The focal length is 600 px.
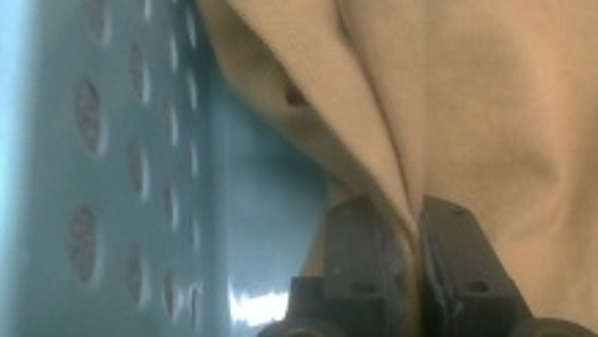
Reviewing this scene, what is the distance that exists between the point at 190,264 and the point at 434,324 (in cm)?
5.0

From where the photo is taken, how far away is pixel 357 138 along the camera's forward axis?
0.09 meters

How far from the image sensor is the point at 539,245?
0.10 meters

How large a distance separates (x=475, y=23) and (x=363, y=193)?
0.04m

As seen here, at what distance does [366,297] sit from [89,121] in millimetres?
39

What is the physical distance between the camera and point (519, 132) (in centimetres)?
10.1

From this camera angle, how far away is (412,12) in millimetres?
99

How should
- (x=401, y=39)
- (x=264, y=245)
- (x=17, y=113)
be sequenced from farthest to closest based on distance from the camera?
(x=264, y=245) → (x=401, y=39) → (x=17, y=113)

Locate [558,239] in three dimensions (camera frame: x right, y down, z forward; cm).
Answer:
(4.5, 1.2, 10.1)

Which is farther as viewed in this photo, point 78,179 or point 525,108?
point 525,108

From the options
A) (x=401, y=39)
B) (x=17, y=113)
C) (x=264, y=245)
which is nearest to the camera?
(x=17, y=113)

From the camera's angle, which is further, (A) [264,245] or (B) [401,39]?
(A) [264,245]

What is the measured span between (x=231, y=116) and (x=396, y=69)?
0.04 m

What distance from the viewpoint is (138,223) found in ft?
0.28

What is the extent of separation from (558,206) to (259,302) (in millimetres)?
57

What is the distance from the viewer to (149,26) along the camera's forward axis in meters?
0.09

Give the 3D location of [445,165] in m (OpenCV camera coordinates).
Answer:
(0.025, 0.000, 0.100)

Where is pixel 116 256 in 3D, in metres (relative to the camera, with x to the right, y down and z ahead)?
(-0.023, 0.011, 0.076)

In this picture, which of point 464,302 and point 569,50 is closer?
point 464,302

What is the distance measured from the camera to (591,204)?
102mm

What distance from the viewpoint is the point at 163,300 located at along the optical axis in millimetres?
93

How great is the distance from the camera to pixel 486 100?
10.2 centimetres

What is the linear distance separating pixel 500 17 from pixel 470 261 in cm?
5.1
